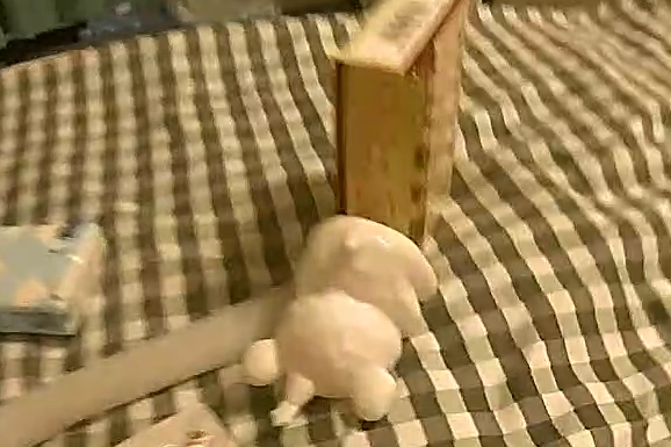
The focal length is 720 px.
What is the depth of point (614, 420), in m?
0.242
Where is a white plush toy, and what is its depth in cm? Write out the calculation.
Location: (360, 279)
Edge pixels: (302, 408), (398, 233)
Span in the image = sqrt((398 - 302)^2 + (408 - 233)^2) = 200 px
Actual span ≈ 6.9 cm
Distance = focal length * actual span / span in the image = 720 * 6.9 / 200 = 24.8 cm
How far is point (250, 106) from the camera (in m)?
0.383
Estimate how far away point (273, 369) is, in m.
0.249
